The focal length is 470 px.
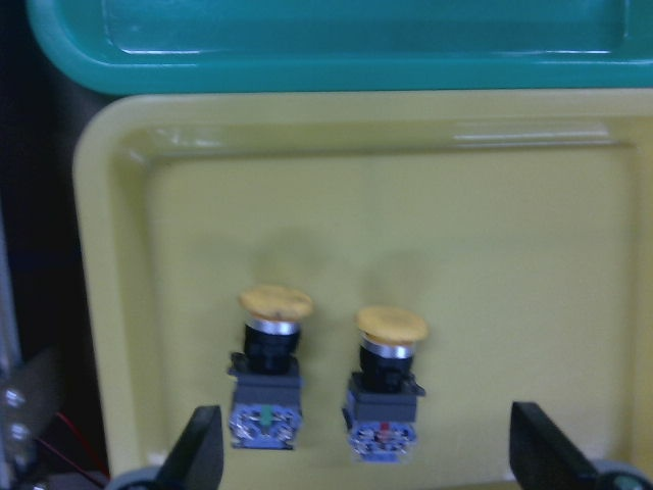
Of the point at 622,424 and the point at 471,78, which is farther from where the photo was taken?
the point at 622,424

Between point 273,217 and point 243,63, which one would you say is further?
point 273,217

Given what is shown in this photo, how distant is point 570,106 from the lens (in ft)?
0.785

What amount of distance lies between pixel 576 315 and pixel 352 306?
138 mm

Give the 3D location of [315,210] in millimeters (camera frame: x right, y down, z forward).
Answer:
(-9, -17, 258)

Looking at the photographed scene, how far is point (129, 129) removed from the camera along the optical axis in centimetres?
21.5

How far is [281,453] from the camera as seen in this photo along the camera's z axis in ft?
0.894

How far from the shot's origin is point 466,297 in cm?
27.5

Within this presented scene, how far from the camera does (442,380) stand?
0.279 metres

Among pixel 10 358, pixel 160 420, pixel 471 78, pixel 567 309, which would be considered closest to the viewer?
pixel 10 358

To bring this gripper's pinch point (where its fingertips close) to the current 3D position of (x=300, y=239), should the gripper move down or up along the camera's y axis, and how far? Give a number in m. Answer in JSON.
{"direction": "up", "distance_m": 0.061}

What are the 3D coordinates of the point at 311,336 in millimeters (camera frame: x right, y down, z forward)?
(-12, 53, 267)

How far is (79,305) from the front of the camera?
0.813 feet

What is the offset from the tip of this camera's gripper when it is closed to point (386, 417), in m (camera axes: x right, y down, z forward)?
(0.017, 0.031, 0.087)

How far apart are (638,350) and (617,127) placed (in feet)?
0.460

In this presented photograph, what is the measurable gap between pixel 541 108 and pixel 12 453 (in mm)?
285

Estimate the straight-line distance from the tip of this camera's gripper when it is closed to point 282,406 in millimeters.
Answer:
89

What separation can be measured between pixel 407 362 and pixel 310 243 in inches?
3.22

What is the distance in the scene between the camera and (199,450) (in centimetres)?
12.1

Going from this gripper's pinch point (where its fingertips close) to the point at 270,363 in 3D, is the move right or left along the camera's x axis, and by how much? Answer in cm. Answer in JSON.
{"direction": "left", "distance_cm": 4.2}

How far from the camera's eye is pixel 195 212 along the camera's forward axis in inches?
9.82

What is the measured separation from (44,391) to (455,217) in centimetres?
22.6

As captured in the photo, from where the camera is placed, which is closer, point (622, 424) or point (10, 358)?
point (10, 358)

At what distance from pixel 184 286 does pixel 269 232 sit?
5.4cm

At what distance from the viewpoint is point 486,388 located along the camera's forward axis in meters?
0.283

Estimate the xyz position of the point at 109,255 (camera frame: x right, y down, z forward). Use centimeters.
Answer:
(-10.5, 0.6, 22.1)

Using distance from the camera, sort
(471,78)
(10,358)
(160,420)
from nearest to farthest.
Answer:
(10,358) → (471,78) → (160,420)
